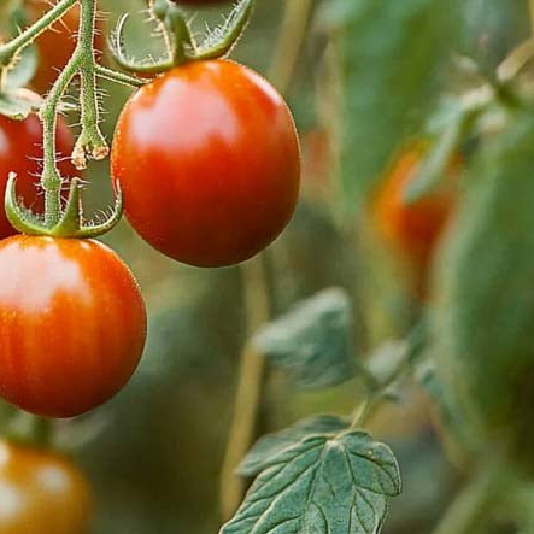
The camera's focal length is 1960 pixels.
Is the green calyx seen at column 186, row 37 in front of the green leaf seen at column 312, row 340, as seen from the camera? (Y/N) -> Y.
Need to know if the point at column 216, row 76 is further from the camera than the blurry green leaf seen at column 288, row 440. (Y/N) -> N.
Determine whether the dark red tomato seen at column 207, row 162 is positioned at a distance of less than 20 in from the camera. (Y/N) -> Y.
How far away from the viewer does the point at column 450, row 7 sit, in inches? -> It's roughly 10.3 in from the lens.
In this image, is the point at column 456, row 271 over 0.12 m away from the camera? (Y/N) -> Y.
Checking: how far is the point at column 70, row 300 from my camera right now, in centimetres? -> Depth: 30.0 cm.
